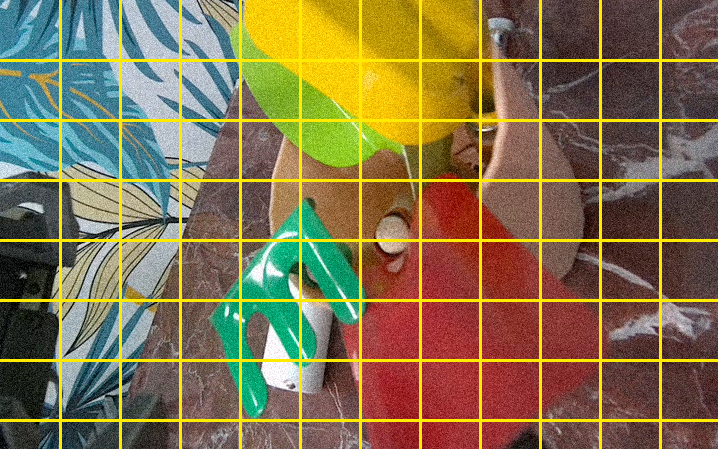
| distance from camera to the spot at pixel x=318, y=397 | 342 millimetres |
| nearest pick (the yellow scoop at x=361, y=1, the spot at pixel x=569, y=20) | the yellow scoop at x=361, y=1 |
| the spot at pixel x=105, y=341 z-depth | 625 millimetres |
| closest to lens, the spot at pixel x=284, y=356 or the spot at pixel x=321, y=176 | the spot at pixel x=321, y=176 |
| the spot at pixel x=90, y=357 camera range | 614 millimetres |
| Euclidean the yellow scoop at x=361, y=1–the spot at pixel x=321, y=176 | 148 millimetres |
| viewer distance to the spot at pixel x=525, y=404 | 93 millimetres |
